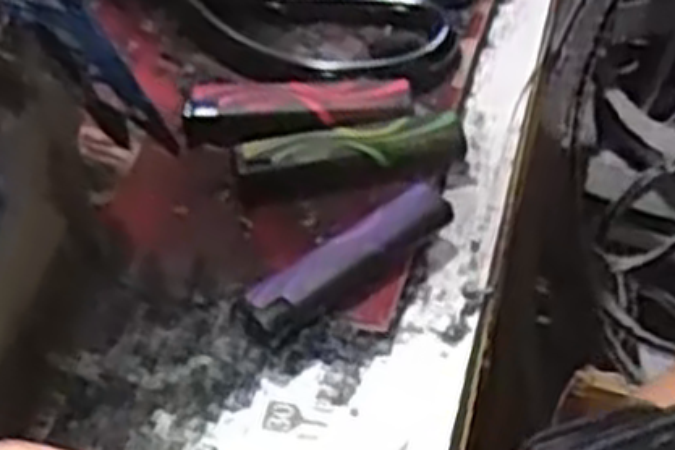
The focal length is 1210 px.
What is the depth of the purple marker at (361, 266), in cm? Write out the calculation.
Opposite edges: (255, 322), (448, 200)
Physical size parallel to the image plane: about 7.2 cm
Size in the image = sqrt((448 - 255)^2 + (322 - 200)^2) = 228 px
Distance = focal length * physical size / size in the image = 1210 * 7.2 / 228 = 38.2 cm
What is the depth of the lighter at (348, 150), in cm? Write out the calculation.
Opposite edges: (234, 175), (464, 135)
Physical size parallel to the image plane: about 8.0 cm
Size in the image = sqrt((464 - 234)^2 + (175 - 135)^2) = 233 px
Distance = focal length * physical size / size in the image = 1210 * 8.0 / 233 = 41.5 cm
